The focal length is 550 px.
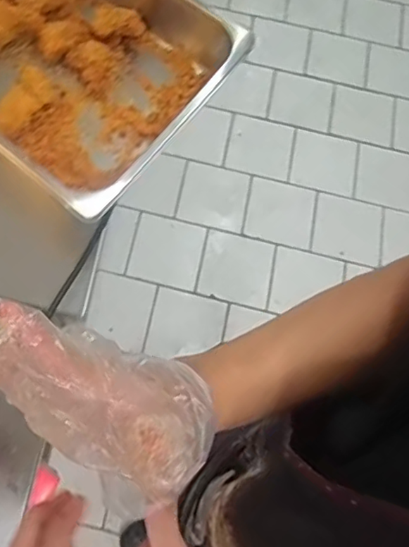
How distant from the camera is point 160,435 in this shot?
250 millimetres

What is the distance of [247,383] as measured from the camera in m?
0.382

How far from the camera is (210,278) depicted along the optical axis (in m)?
1.507

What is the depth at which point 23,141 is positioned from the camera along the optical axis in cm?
67.3

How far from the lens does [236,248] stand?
60.68 inches

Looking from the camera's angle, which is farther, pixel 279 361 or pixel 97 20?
pixel 97 20

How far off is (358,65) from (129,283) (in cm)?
103.6

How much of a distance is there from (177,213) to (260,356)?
116.1 cm

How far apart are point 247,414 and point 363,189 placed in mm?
1374

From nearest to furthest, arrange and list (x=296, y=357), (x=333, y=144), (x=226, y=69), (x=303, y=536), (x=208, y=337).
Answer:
(x=303, y=536) < (x=296, y=357) < (x=226, y=69) < (x=208, y=337) < (x=333, y=144)

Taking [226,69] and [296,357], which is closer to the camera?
[296,357]

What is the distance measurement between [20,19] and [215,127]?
94.9cm

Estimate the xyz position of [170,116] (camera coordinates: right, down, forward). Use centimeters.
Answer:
(-4.6, -21.1, 71.9)

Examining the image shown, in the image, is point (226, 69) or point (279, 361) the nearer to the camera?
point (279, 361)

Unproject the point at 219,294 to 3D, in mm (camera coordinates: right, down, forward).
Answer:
(38, 51, 1503)

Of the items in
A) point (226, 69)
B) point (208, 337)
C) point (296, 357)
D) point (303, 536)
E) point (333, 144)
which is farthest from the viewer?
point (333, 144)

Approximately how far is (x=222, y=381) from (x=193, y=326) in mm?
1098

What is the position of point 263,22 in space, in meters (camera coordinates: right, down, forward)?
(0.192, -0.812, 1.729)

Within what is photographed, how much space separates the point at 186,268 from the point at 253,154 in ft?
1.333

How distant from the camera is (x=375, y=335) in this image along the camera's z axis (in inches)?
15.50

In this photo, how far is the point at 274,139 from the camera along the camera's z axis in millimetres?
1611

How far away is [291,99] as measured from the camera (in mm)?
1665

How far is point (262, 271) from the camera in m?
1.540
